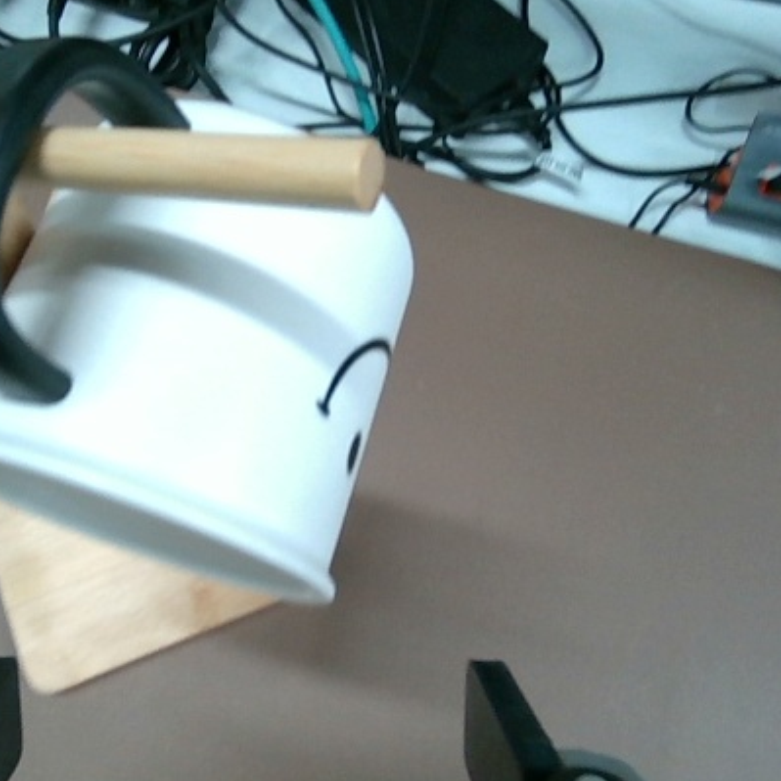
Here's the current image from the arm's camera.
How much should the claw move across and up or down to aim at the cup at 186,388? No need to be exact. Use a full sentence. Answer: The alignment correction needed for the cup at 186,388 in the tool frame is 0.01 m to the left and 0.07 m up.
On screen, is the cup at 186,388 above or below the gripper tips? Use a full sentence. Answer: In the photo, the cup at 186,388 is above the gripper tips.
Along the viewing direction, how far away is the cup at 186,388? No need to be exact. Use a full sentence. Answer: The distance between the lens and the cup at 186,388 is 0.14 m.
